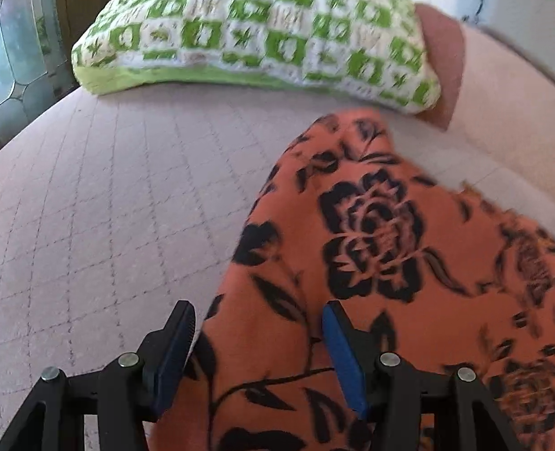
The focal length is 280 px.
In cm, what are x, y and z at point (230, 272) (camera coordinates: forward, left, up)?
(11.0, 1.9, -1.9)

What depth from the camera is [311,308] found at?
0.378 feet

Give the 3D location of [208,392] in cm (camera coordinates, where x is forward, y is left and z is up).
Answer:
(7.7, 2.2, -5.6)

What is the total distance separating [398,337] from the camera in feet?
0.382

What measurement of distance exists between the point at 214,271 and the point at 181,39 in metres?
0.263

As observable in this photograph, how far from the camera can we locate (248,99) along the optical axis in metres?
0.313

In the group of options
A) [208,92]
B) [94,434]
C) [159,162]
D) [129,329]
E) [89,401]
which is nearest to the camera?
[89,401]

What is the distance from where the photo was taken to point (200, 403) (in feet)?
0.244

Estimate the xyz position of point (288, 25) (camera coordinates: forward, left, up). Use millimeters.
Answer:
(250, -17, 227)

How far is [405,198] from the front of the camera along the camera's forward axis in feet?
0.496

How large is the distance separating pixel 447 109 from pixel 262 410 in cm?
49.5

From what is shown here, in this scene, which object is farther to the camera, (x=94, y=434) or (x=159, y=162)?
(x=159, y=162)

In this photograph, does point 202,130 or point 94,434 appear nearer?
point 94,434

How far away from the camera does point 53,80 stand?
0.511m

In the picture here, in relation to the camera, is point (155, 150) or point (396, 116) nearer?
point (155, 150)

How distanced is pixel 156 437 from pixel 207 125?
0.888 feet

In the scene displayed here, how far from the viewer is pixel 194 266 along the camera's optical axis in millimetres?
161

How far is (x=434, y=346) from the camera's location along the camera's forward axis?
116 mm

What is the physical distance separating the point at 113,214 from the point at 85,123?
0.189 meters

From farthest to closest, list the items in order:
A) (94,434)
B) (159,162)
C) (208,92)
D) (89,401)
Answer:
1. (208,92)
2. (159,162)
3. (94,434)
4. (89,401)

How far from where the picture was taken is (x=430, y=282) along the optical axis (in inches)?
5.40

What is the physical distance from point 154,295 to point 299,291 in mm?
87

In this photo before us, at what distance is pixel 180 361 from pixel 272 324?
37mm
